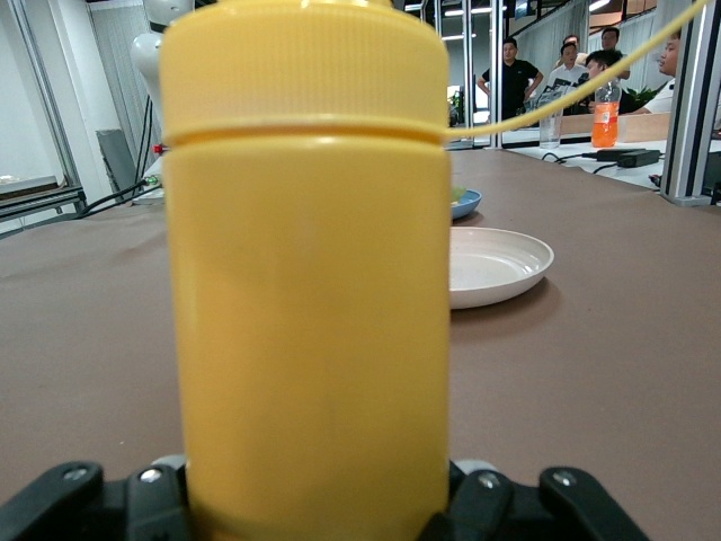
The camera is 15 cm above the table.
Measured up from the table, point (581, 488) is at 7 cm.
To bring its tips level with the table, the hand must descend 4 cm.
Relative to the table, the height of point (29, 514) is 9 cm.
